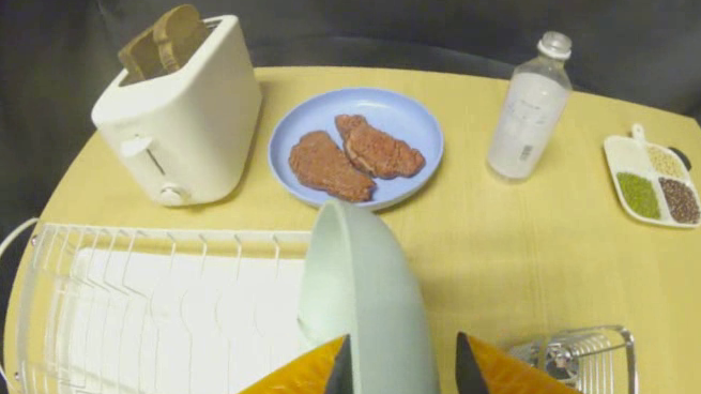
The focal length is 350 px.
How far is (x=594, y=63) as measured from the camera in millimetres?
482

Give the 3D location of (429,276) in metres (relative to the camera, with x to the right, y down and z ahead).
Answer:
(0.072, 0.086, 0.315)

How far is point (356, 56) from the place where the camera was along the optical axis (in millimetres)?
641

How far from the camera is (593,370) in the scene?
0.226 meters

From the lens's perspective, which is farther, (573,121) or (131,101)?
(573,121)

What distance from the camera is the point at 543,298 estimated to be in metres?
0.283

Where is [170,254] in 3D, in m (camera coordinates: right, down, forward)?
(-0.202, 0.069, 0.348)

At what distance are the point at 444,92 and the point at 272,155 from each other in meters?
0.265

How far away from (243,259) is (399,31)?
1.675 feet

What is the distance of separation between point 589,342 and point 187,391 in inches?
15.01

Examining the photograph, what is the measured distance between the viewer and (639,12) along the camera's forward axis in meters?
0.354

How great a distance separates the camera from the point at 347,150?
395mm

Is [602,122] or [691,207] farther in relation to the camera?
[602,122]

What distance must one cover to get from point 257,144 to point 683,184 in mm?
584

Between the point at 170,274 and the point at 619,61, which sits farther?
the point at 619,61

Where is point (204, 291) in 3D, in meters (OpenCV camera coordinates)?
(-0.149, 0.104, 0.317)

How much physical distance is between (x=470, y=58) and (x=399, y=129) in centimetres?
30.0

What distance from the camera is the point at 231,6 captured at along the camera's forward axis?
55.7 cm

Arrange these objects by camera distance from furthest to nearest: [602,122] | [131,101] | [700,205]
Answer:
1. [602,122]
2. [700,205]
3. [131,101]

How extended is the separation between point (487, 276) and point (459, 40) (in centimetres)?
48.6

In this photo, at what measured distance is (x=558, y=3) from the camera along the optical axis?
0.418m

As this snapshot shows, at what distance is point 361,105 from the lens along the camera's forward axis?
44.9cm

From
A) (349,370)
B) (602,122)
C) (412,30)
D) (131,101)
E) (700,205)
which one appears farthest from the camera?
(412,30)
